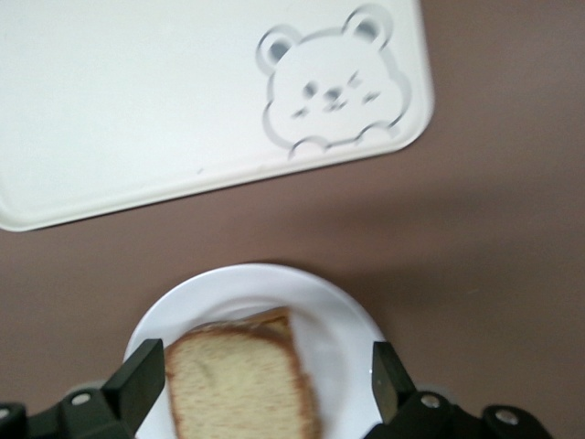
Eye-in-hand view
In the approach direction, what's the distance between the fingertips and the white plate seen at <335, 333> in cm?

12.9 cm

My fingers vs the white plate seen at <335, 333>: how far apart, left to right in cm?

right by 4.7 cm

